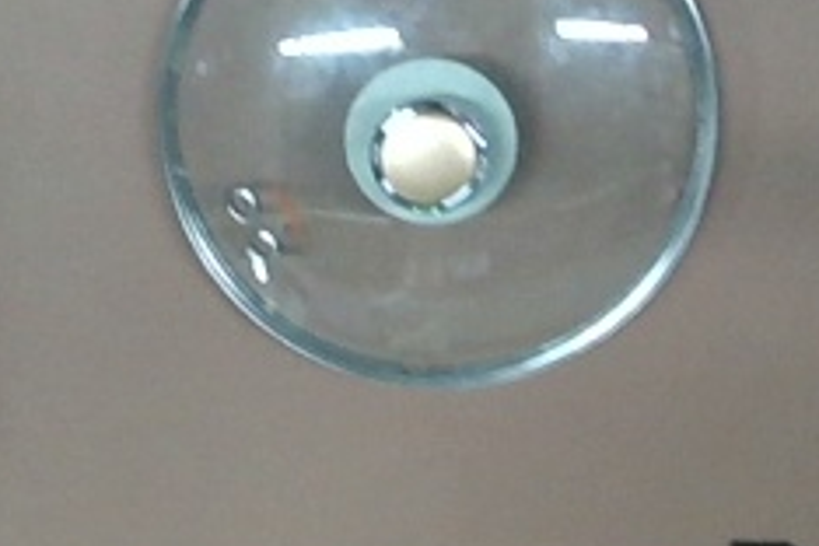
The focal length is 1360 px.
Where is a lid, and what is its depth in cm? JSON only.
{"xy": [432, 155], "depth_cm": 52.4}
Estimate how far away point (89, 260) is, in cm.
61.2
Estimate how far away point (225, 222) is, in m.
0.606
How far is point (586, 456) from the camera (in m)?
0.622
